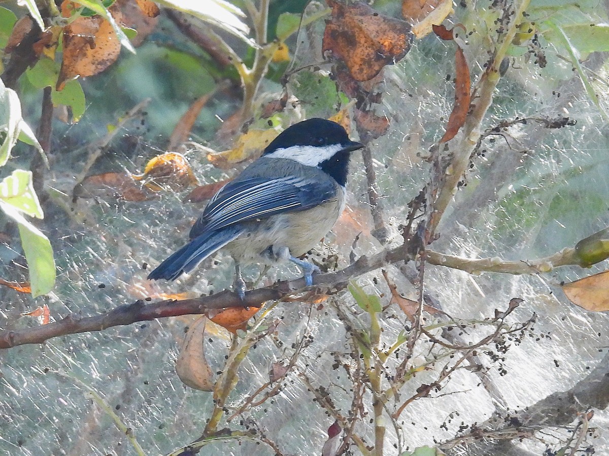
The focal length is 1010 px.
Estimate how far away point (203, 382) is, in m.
0.43
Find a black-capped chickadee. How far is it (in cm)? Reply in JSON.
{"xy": [274, 204], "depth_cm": 52.2}
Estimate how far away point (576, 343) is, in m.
0.46
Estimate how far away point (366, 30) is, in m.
0.45
